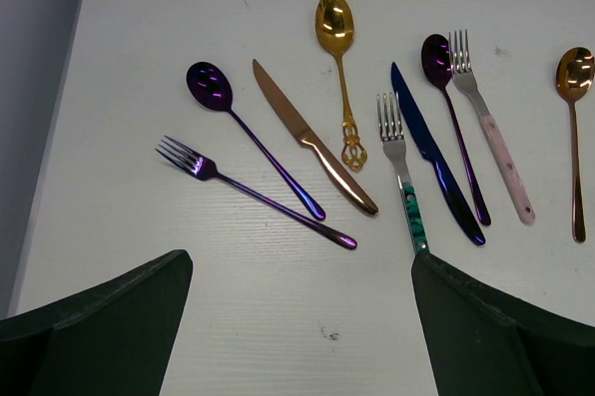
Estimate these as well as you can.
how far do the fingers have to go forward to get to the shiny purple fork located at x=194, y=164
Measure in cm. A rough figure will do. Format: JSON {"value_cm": 20}
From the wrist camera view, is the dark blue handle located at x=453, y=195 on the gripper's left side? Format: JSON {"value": false}
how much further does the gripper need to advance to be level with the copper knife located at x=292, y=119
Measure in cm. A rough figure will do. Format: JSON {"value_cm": 25}
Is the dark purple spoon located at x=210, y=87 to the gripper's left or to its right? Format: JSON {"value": "left"}
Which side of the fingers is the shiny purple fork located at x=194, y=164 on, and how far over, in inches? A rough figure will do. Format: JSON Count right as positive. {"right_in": -5}
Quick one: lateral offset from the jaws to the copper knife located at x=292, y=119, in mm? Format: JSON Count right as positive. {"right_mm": -20}
